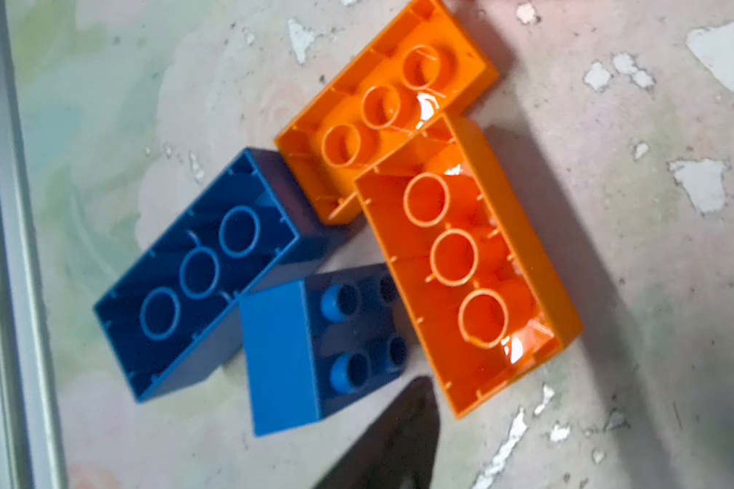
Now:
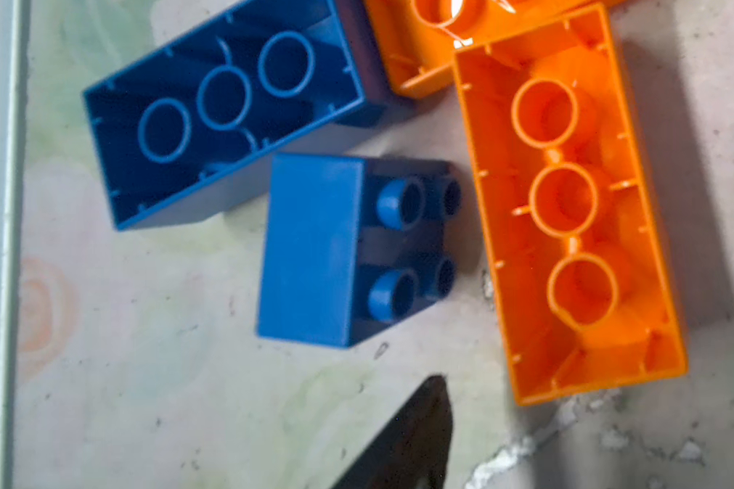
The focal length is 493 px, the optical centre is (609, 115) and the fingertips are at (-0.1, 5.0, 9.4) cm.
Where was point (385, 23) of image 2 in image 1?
[308, 176]
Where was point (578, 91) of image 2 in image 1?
[448, 176]
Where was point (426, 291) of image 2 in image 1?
[383, 364]
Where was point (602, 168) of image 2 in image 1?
[488, 225]
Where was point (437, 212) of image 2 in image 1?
[376, 301]
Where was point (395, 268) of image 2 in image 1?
[349, 351]
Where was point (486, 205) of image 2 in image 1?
[401, 281]
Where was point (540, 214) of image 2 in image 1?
[441, 273]
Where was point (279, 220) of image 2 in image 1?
[252, 344]
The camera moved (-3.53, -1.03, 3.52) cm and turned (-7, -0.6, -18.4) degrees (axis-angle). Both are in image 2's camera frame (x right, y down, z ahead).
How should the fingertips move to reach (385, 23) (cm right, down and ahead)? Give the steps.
Match in image 1: (308, 176)
Lens distortion: small
Without the rotation = (308, 176) rotated by (7, 0.6, 18.4) degrees = (319, 19)
Shift in x = 319 - 385 = -66 px
Pixels from centre = 319 - 609 = -290 px
Depth = (focal length * move right - pixels from centre * move ahead) / shift = (493 * (-3.53) - (-290) * 3.52) / (-66) = (-1740.29 - (-1020.8)) / (-66) = -719.49 / (-66) = 10.9 cm
Right of the camera = (x - centre x) * depth / focal length = (385 - 609) * 10.9 / 493 = -5.0 cm
Down from the camera = (y - centre y) * depth / focal length = (23 - 115) * 10.9 / 493 = -2.0 cm
From the fingertips = (right, down, depth) - fingertips = (-5.0, -2.0, 10.9) - (-0.1, 5.0, 9.4) = (-4.9, -7.0, 1.5) cm
Would closing now pinch that exact spot? no
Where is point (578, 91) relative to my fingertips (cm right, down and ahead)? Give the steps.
Match in image 1: (448, 176)
Lens distortion: small
Without the rotation = (448, 176) rotated by (7, 0.6, 18.4) degrees = (452, 64)
Shift in x = 452 - 578 = -126 px
Pixels from centre = 452 - 609 = -157 px
Depth = (focal length * move right - pixels from centre * move ahead) / shift = (493 * (-3.53) - (-157) * 3.52) / (-126) = (-1740.29 - (-552.64)) / (-126) = -1187.65 / (-126) = 9.4 cm
Right of the camera = (x - centre x) * depth / focal length = (578 - 609) * 9.4 / 493 = -0.6 cm
Down from the camera = (y - centre y) * depth / focal length = (91 - 115) * 9.4 / 493 = -0.5 cm
From the fingertips = (right, down, depth) - fingertips = (-0.6, -0.5, 9.4) - (-0.1, 5.0, 9.4) = (-0.5, -5.5, 0.0) cm
Would closing now pinch that exact spot? no
